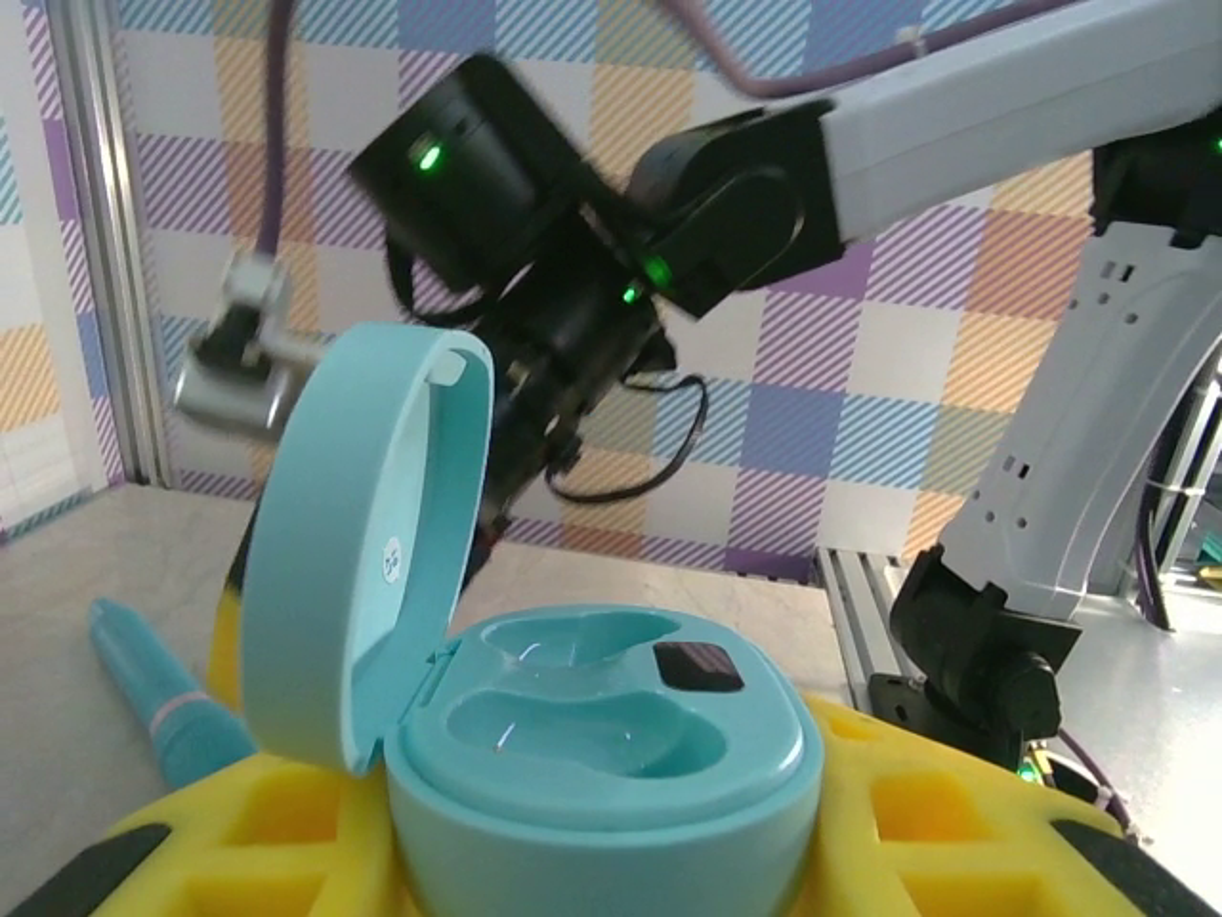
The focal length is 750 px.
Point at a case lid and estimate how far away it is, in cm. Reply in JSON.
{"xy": [371, 495], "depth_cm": 6.3}
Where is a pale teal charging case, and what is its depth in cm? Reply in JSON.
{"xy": [566, 784], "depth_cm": 6.4}
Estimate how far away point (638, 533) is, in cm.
79.1
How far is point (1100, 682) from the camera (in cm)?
58.7
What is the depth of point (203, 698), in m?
0.432
